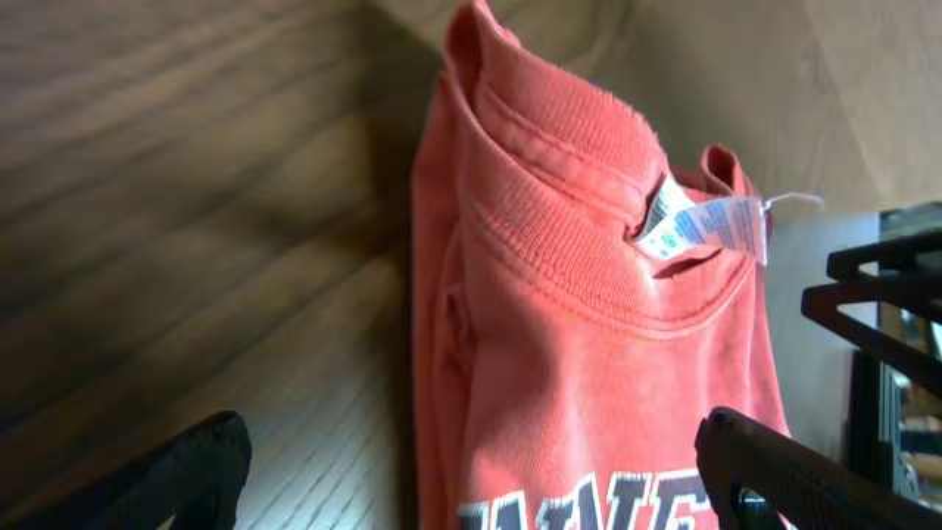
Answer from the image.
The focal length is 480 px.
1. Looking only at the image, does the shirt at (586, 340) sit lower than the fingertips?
nope
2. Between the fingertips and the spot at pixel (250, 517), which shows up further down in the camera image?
the spot at pixel (250, 517)
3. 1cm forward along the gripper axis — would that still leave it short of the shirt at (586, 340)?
yep
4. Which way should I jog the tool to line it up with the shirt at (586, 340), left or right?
right
